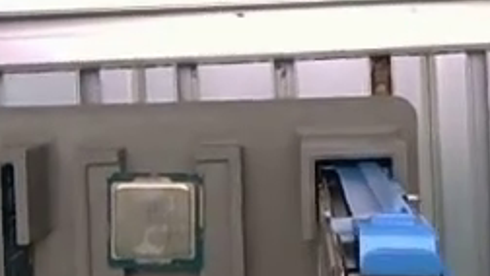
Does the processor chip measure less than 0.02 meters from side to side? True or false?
false
